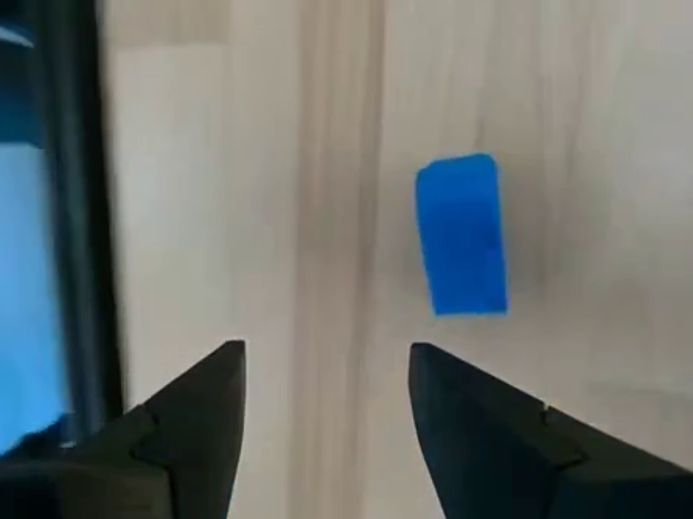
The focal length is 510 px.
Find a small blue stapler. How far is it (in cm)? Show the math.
Position in the image: (462, 233)
Endpoints: (454, 157), (468, 314)
Apparent size = sqrt((468 - 454)^2 + (314 - 157)^2) = 158 px
True size: about 4.0 cm
Distance = focal length * true size / apparent size = 510 * 4.0 / 158 = 12.9 cm
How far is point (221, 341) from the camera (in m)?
0.176
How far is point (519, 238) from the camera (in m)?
0.131
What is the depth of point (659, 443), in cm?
12.8
